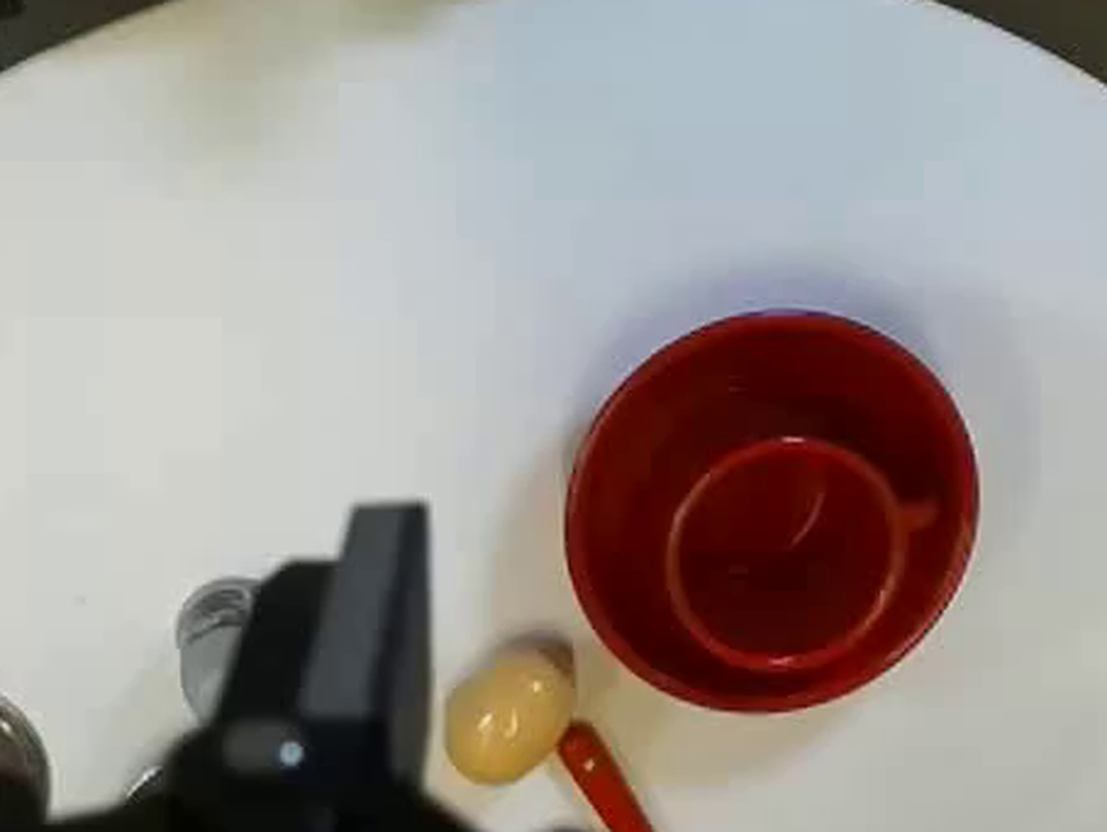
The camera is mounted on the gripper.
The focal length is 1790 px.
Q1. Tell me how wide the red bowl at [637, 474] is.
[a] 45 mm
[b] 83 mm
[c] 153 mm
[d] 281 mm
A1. c

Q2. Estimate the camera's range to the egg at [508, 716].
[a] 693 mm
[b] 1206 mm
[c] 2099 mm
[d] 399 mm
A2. a

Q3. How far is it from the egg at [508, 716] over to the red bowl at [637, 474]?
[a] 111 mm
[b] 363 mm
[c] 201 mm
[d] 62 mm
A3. a

